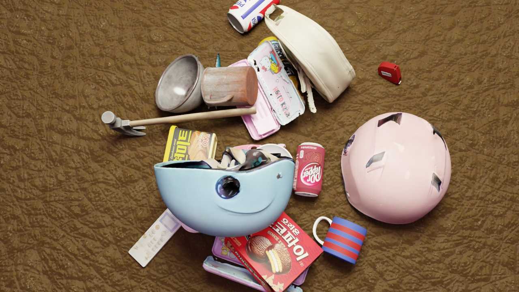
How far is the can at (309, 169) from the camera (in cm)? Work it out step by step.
Edges: (311, 142), (306, 196)
Actual span ≈ 12.2 cm
Apparent span = sqrt((311 - 306)^2 + (196 - 142)^2) = 54 px
Focal length ≈ 370 px
Depth = focal length * actual span / apparent span = 370 * 12.2 / 54 = 83.6 cm
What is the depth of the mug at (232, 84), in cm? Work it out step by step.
Edges: (200, 86), (258, 86)
Actual span ≈ 12.6 cm
Apparent span = 258 - 200 = 58 px
Depth = focal length * actual span / apparent span = 370 * 12.6 / 58 = 80.4 cm
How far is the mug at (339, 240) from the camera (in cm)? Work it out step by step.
Edges: (312, 226), (361, 247)
Actual span ≈ 11.4 cm
Apparent span = sqrt((361 - 312)^2 + (247 - 226)^2) = 53 px
Depth = focal length * actual span / apparent span = 370 * 11.4 / 53 = 79.6 cm
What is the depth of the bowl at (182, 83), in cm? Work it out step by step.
Edges: (182, 55), (182, 113)
Actual span ≈ 13.5 cm
Apparent span = 113 - 55 = 58 px
Depth = focal length * actual span / apparent span = 370 * 13.5 / 58 = 86.1 cm
